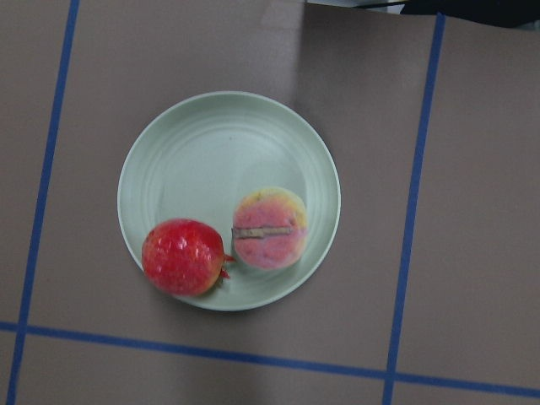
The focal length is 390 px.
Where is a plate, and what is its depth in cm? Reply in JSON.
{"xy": [222, 145], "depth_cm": 42.6}
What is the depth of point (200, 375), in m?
0.42
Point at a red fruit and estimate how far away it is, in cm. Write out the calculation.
Pixel: (184, 257)
Edge pixels: (148, 277), (219, 236)
Apparent size = √((219 - 148)² + (277 - 236)²) = 82 px
Actual size ≈ 7.7 cm
Depth = focal length × actual size / apparent size = 390 × 7.7 / 82 = 36.6 cm
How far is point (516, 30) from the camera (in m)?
0.43
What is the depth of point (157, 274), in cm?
36.2
